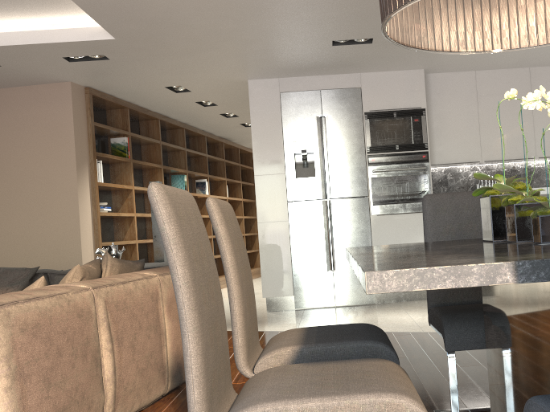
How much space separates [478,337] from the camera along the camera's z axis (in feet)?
8.25

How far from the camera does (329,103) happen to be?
7616 millimetres

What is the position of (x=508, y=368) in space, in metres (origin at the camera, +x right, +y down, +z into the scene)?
(0.71, 0.50, 2.09)

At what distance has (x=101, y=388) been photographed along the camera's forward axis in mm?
3107

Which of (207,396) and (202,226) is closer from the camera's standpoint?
(207,396)

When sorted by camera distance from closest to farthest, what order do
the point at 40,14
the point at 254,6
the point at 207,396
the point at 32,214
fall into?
the point at 207,396, the point at 254,6, the point at 40,14, the point at 32,214

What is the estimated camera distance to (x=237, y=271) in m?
2.22

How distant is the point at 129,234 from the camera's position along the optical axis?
28.0 feet

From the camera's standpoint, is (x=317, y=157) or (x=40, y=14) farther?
(x=317, y=157)

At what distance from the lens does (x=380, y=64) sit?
7.26 metres

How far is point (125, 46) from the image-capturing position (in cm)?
619

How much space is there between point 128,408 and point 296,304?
434 centimetres

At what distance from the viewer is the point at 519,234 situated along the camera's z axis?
1973 mm

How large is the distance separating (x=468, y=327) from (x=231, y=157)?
10.7 metres

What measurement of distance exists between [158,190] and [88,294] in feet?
5.67

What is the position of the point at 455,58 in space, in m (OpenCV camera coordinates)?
(1.85, -1.52, 7.12)

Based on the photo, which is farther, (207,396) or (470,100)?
(470,100)

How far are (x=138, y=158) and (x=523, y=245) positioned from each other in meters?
8.03

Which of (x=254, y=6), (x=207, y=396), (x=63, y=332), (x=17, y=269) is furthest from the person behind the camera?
(x=254, y=6)

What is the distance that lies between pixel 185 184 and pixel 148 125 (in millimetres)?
1126

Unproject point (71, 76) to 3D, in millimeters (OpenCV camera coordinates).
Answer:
(-1966, -1263, 7189)

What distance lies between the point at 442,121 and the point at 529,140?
100 cm

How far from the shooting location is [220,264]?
12128mm
